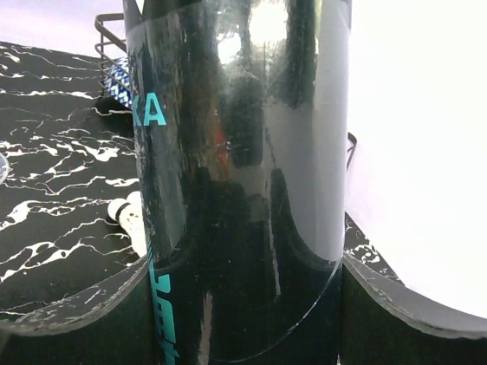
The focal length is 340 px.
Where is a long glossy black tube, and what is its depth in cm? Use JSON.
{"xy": [240, 80], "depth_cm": 7.8}
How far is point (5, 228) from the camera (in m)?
0.330
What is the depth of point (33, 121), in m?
0.431
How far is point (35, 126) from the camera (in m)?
0.428
